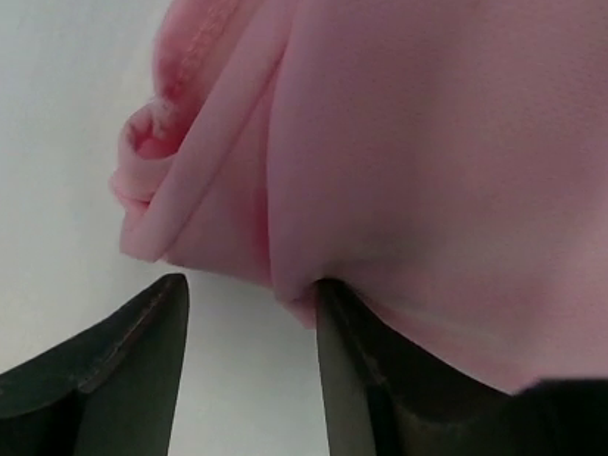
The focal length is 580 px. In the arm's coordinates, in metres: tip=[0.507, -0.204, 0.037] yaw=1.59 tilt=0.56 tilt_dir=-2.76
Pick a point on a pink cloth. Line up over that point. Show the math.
Pink cloth: pixel (452, 80)
Going straight down, the gripper lands at: (252, 284)
Error right in the image: about 0.044 m
Error up in the image: about 0.054 m
Image right, in the arm's axes = (cos(yaw), sin(yaw)) = (cos(1.59), sin(1.59)) = (-0.019, 1.000)
Image up, in the arm's axes = (-sin(yaw), cos(yaw)) = (-1.000, -0.019)
Move = error right * image right + error up * image up = 0.044 * (-0.019, 1.000) + 0.054 * (-1.000, -0.019) = (-0.055, 0.043) m
New position = tip + move = (0.507, -0.204) + (-0.055, 0.043) = (0.452, -0.161) m
Distance to move = sqrt((-0.055)^2 + 0.043^2) = 0.070 m
Lined up to begin with (within 0.02 m)? 0.070 >= 0.02, so no
